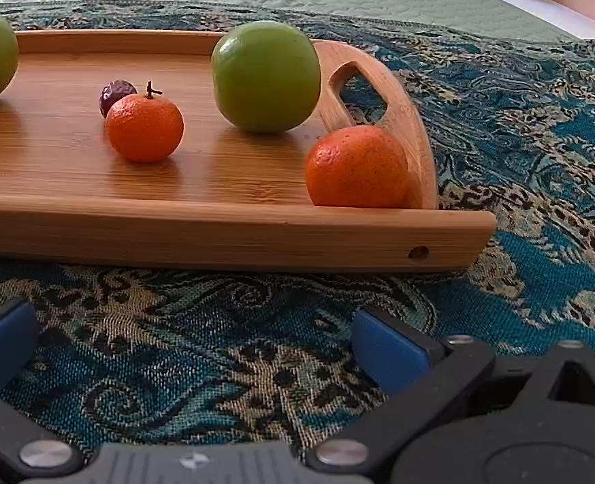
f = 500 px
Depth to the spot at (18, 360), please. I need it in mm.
111
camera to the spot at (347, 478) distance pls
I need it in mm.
57
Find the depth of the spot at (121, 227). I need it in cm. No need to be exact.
16
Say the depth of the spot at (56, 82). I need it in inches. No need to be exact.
12
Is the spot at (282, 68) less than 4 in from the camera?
No
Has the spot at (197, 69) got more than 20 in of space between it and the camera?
No
